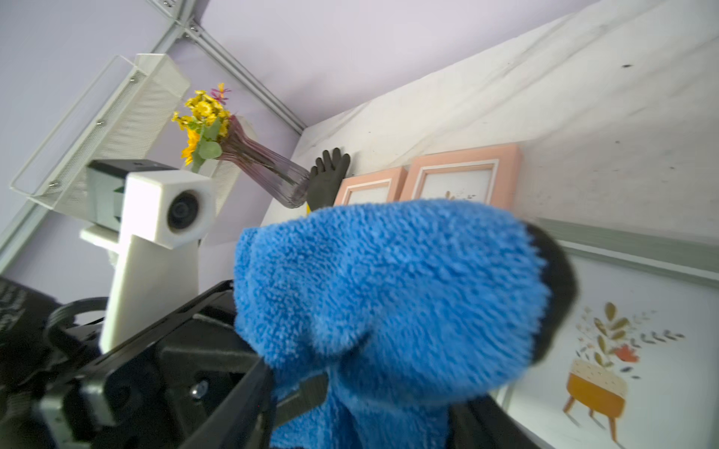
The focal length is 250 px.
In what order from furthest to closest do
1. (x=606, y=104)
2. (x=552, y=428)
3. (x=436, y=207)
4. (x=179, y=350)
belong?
(x=606, y=104)
(x=552, y=428)
(x=179, y=350)
(x=436, y=207)

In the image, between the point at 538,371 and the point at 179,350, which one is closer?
the point at 179,350

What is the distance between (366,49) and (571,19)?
1.123 ft

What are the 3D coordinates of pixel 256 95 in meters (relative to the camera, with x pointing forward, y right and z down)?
(0.758, -0.298, -0.355)

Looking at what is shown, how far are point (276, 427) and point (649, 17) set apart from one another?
50.7cm

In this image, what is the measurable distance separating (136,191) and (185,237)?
0.03m

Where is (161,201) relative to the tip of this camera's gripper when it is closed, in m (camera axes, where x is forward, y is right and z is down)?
(0.027, -0.095, -0.060)

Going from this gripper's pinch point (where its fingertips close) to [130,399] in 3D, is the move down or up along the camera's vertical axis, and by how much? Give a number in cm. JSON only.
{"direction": "down", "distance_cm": 2.4}

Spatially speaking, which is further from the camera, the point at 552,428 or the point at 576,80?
the point at 576,80

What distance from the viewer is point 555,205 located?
10.33 inches

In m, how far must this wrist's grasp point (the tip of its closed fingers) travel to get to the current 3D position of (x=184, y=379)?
0.09

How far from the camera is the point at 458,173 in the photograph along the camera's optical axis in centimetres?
35.8

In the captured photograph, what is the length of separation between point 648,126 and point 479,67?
0.855ft

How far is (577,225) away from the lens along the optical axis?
0.797 feet

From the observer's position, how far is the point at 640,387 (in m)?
0.18

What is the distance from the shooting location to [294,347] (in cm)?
7.8

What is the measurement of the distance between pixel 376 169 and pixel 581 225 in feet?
1.07

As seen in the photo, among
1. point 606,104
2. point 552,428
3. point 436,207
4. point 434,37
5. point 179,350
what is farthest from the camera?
point 434,37

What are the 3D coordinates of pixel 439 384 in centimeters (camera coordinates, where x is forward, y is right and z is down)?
(6.6, 2.2, 4.0)

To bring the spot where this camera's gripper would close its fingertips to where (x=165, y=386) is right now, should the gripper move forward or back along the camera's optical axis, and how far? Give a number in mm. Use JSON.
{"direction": "forward", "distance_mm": 31}

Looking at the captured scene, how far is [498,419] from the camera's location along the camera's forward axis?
0.205 feet

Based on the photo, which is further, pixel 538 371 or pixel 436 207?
pixel 538 371

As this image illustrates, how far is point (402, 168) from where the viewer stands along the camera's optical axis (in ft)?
1.39

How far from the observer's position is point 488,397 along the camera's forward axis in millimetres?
69

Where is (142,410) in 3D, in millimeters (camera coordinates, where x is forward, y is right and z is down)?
(119, -101, 84)

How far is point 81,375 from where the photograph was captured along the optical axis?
0.11 meters
